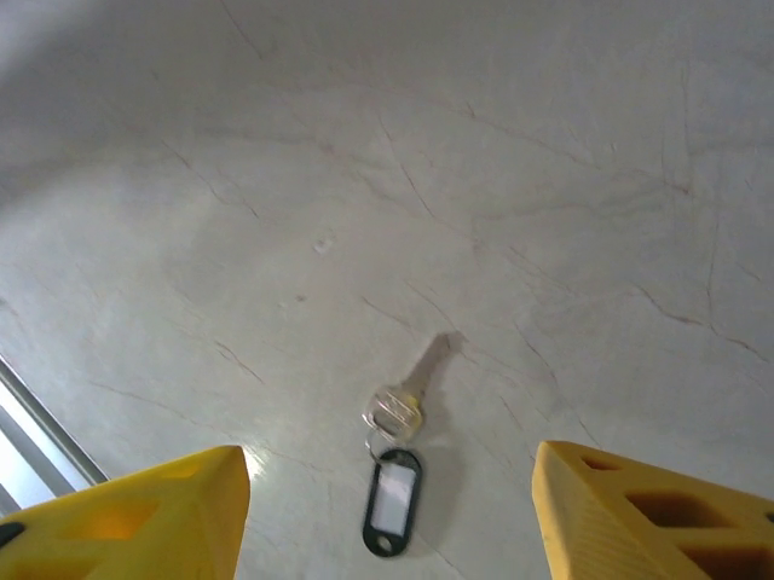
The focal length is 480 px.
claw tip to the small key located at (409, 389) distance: 122mm
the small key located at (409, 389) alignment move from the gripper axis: right: 11mm and down: 62mm
